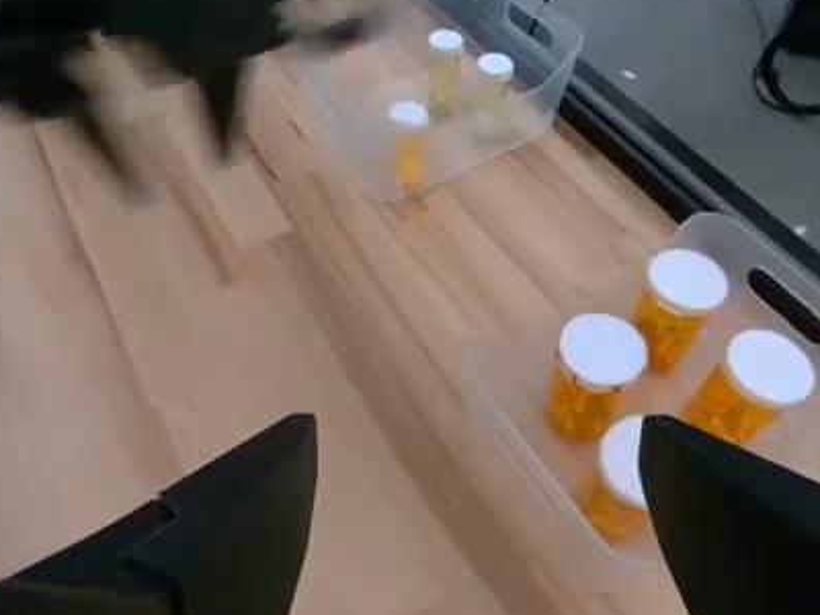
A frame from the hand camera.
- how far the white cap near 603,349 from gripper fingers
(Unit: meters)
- 0.246 m.
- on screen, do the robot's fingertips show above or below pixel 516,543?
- Above.
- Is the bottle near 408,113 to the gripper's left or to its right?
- Left.
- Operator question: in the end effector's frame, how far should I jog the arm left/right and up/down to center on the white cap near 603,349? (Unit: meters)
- Right 0.080 m / down 0.074 m.
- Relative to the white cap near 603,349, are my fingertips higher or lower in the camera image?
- Lower.
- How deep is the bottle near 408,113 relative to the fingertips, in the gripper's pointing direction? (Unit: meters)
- 0.385 m.
